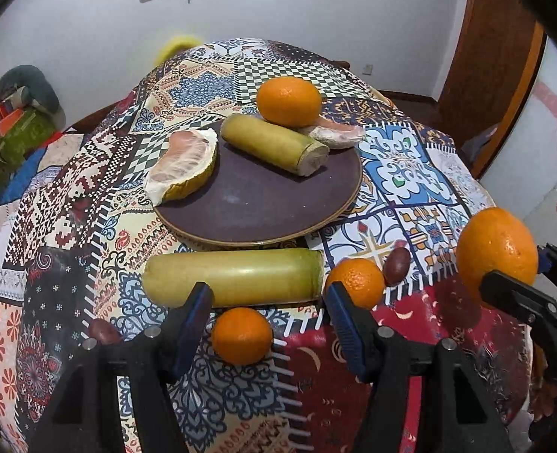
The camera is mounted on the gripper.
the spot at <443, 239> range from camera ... 16.9 centimetres
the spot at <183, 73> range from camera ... 34.8 centimetres
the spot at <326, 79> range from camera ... 40.2 centimetres
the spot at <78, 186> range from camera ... 17.5 centimetres
